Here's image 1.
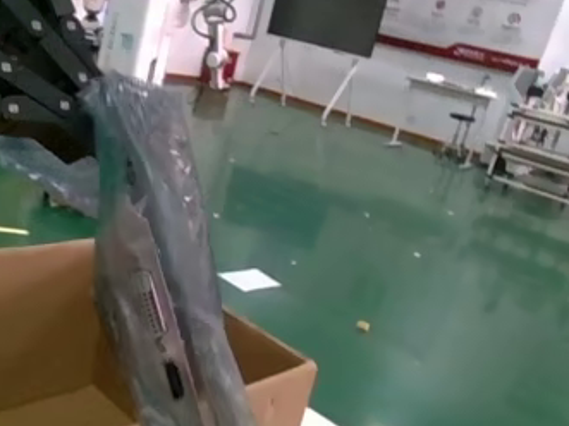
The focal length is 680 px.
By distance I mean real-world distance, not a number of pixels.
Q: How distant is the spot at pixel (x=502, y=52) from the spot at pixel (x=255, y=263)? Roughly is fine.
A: about 460 cm
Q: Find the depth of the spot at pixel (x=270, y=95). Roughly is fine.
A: about 765 cm
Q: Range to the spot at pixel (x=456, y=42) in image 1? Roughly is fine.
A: about 698 cm
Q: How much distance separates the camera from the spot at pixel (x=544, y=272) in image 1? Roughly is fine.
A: about 442 cm
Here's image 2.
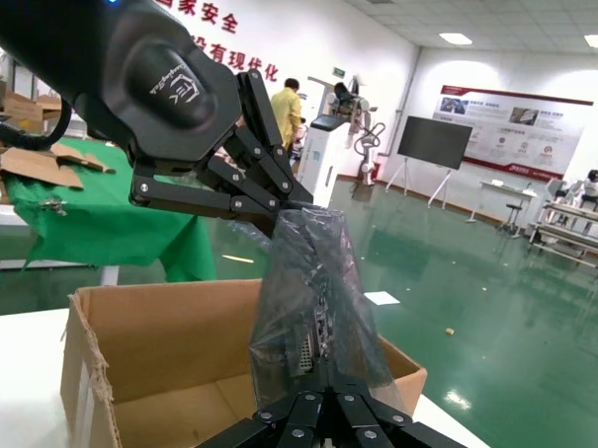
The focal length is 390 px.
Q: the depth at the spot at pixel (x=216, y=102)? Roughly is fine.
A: about 22 cm
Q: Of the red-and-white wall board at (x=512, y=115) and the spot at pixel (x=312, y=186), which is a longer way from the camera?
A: the red-and-white wall board at (x=512, y=115)
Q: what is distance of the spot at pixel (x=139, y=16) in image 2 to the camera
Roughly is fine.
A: about 19 cm
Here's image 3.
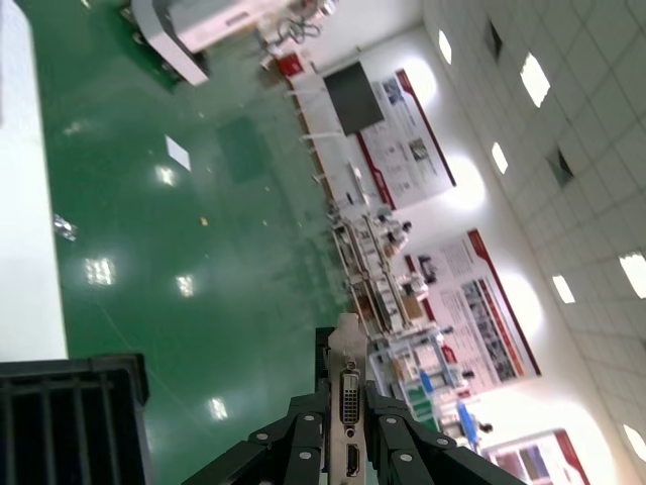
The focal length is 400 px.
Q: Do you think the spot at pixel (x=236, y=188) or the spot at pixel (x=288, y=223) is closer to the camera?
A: the spot at pixel (x=236, y=188)
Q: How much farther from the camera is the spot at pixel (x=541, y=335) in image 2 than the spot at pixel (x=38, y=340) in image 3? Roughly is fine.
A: 235 cm
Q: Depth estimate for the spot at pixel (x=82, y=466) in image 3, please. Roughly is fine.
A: about 43 cm
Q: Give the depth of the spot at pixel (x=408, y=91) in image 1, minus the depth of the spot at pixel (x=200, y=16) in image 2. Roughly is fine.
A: 126 cm
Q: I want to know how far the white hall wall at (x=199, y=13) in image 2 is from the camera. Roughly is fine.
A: about 590 cm
